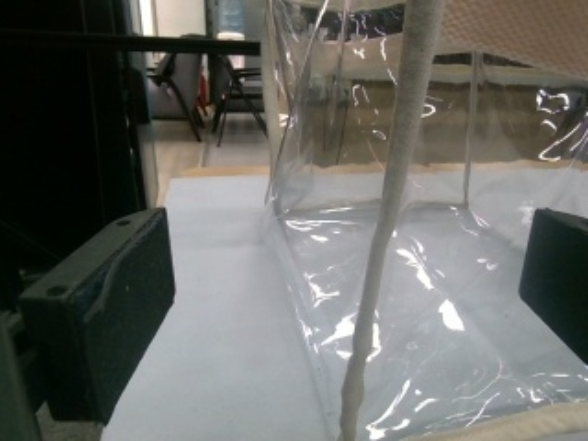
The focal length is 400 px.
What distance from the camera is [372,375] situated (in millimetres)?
219

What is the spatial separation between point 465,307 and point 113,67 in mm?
893

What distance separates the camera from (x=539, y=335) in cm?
24.2

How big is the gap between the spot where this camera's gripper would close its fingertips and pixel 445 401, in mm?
142

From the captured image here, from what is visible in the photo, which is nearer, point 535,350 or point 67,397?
point 67,397

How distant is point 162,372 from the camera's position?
224 mm

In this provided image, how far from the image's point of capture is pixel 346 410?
0.675 feet

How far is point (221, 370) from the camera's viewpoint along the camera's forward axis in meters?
0.227

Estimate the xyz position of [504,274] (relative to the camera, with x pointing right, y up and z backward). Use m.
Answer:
(0.163, -0.042, -0.303)

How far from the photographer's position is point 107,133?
36.93 inches

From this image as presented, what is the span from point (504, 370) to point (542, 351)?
0.033 metres

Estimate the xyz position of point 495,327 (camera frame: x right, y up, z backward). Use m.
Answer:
(0.129, -0.069, -0.250)

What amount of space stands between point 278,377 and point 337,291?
0.088 metres

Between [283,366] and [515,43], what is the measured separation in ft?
0.636

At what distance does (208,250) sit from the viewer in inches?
13.46

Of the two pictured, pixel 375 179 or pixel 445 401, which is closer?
pixel 445 401

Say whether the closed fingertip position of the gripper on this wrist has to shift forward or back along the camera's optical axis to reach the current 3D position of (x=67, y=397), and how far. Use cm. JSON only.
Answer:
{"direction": "back", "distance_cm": 4.8}

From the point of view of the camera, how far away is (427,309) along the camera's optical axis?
0.268 metres

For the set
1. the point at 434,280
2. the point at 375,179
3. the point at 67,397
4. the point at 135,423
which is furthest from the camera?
the point at 375,179

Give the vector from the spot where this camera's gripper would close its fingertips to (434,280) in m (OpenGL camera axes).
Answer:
(0.092, -0.038, -0.184)

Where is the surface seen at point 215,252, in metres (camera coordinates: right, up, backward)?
(-0.066, -0.027, -0.340)

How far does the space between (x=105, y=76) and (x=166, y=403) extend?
34.26 inches

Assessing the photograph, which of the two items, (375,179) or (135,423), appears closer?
(135,423)

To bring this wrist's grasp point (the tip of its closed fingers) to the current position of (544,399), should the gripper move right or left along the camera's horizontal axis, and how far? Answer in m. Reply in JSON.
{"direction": "right", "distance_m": 0.117}

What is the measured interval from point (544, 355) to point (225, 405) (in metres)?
0.185

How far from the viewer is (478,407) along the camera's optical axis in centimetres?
19.9

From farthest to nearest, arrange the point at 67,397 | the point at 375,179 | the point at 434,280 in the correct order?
the point at 375,179 → the point at 434,280 → the point at 67,397
